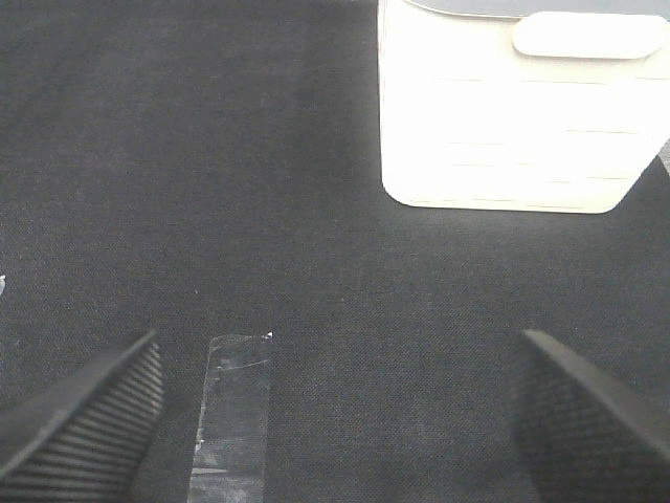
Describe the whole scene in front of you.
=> You are looking down at a black, woven-looking surface with a strip of shiny clear tape stuck to it between your two dark, ridged gripper fingers. At the upper right is a cream-white container with a rounded handle or ledge, partly cut off by the edge of the view. Nothing is held between your fingers.
How far is the spot at (246, 306) to the white plastic box located at (504, 115) in cm?
=> 23.8
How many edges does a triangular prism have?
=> A triangular prism has nine edges.
What's the distance from my viewpoint to the spot at (476, 400) in cm?
=> 36.4
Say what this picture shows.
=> A cream-white container sits on a black surface, with a strip of clear tape nearby and your ridged gripper fingers at the lower edges.
How far does the camera sit from the white plastic box located at (504, 115) in cm?
=> 37.7
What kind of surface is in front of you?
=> A black, fabric-like surface
Estimate the distance between the camera and the spot at (246, 306). [cm]
=> 40.7
